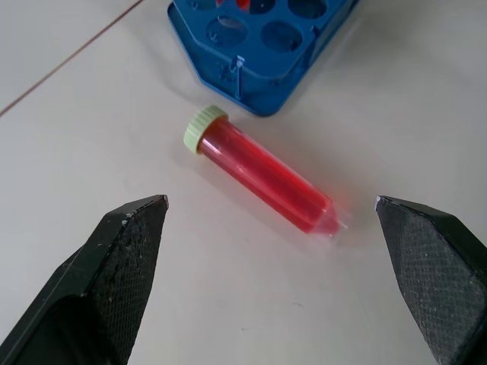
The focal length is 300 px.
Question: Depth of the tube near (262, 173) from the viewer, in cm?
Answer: 18.6 centimeters

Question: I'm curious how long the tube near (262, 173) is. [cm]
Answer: 11.3 centimeters

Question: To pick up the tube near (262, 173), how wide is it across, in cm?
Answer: 2.5 centimeters

